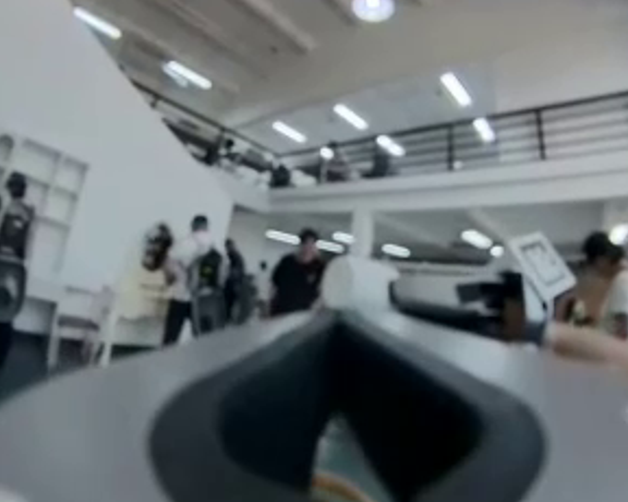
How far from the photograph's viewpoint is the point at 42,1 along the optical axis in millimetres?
2186

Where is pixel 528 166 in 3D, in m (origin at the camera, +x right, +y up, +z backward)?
(2.555, 0.874, -3.365)

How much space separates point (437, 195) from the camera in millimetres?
4226

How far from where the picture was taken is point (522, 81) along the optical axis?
3.607 meters

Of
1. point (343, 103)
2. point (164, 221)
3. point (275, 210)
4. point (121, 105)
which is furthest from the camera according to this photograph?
point (343, 103)

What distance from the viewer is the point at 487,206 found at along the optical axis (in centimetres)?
379.2

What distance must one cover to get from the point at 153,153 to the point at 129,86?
823 mm

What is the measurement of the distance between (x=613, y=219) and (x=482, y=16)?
377.4cm

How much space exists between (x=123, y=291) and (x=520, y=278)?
3486mm

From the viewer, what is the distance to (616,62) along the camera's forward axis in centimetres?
273.4

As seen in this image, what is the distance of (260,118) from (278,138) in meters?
1.858

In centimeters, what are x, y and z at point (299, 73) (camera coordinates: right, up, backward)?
(-36.3, 395.4, -662.8)

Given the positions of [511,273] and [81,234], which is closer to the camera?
[511,273]

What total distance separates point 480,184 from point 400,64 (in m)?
2.752

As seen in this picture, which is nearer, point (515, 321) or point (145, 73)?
point (515, 321)

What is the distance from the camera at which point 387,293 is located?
258mm

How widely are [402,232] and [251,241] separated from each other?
3306 millimetres

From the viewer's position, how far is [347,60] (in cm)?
572.7

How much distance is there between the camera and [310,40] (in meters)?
6.249

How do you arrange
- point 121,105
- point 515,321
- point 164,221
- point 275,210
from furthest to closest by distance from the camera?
point 275,210 → point 164,221 → point 121,105 → point 515,321

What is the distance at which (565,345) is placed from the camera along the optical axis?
0.870 feet

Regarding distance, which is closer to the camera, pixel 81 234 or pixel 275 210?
pixel 81 234

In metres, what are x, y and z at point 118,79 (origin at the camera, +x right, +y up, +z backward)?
(-2.210, 1.753, -3.001)
